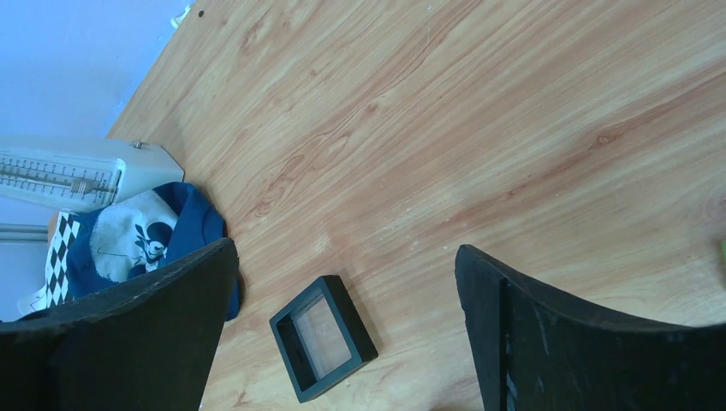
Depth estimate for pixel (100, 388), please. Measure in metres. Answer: 0.072
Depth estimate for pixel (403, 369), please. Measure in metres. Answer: 0.247
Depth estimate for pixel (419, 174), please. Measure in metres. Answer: 0.257
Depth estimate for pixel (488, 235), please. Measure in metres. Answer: 0.223
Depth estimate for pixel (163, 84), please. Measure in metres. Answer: 0.534
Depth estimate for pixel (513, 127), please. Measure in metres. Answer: 0.221
